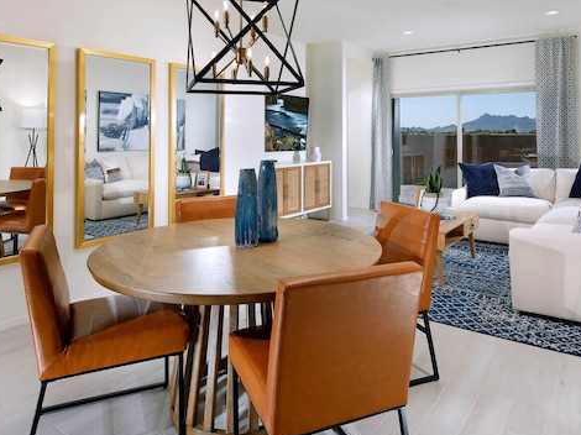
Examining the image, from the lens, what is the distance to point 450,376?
7.69 feet

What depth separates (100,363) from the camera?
1.72 meters

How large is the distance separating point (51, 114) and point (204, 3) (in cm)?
205

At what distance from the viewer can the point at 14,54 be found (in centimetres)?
297

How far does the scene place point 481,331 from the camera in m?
2.86

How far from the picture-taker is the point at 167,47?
154 inches

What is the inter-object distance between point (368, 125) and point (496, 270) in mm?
4192

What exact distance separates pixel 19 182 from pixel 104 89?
89 cm

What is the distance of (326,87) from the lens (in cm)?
662

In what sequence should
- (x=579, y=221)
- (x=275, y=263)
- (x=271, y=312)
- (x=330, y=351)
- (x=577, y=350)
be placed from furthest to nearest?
1. (x=579, y=221)
2. (x=577, y=350)
3. (x=271, y=312)
4. (x=275, y=263)
5. (x=330, y=351)

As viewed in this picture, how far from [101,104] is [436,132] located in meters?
5.21

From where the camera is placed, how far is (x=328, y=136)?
6761 mm

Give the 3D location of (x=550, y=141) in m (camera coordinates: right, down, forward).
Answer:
(3.41, -0.99, 5.78)

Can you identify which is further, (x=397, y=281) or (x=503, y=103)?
(x=503, y=103)

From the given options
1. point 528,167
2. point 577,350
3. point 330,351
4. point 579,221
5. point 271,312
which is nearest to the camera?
point 330,351

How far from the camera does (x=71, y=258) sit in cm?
345

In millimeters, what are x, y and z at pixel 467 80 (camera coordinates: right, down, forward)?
(2578, -1983, 6457)

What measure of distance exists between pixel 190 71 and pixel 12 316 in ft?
7.61

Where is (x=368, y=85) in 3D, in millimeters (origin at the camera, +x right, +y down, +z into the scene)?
(1350, -2257, 7736)

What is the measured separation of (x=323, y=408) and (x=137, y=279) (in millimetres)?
720

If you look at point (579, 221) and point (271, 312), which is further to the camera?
point (579, 221)

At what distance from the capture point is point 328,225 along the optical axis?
2.48 metres

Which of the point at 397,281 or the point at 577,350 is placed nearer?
the point at 397,281
